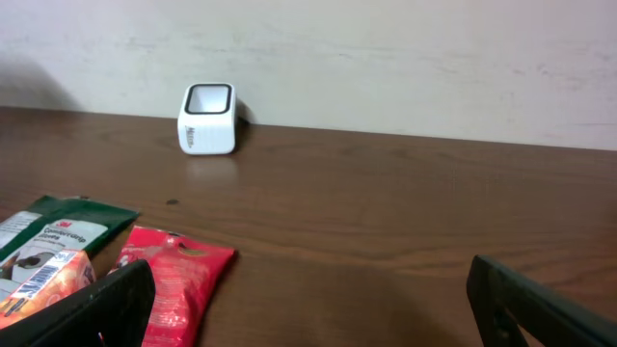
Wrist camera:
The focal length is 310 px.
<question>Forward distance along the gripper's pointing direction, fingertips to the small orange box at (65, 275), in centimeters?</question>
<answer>11.0 centimeters</answer>
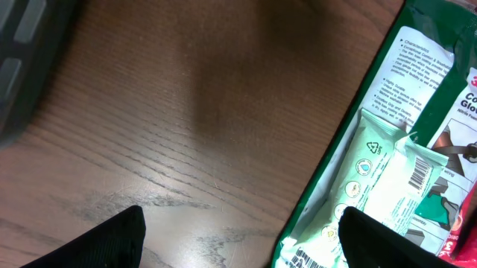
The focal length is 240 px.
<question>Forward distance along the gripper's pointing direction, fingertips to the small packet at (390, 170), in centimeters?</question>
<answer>8.4 centimeters</answer>
